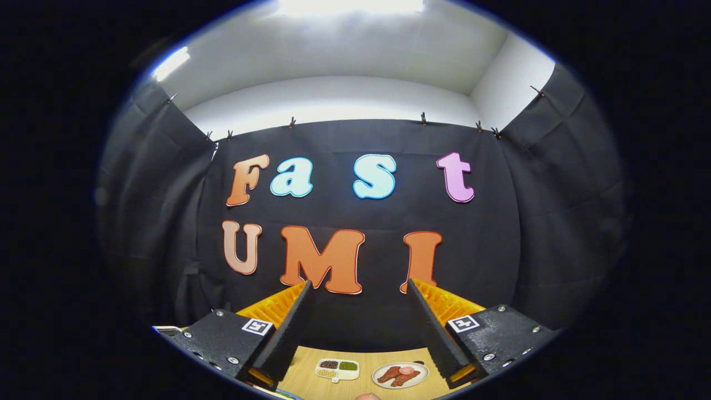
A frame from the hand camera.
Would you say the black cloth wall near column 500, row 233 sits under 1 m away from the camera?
yes
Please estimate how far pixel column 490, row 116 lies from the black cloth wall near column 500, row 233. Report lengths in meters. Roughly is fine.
1.59
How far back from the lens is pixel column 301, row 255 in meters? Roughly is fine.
0.66
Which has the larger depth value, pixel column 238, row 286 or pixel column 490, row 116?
pixel column 490, row 116
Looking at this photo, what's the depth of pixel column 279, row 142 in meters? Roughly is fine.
0.89
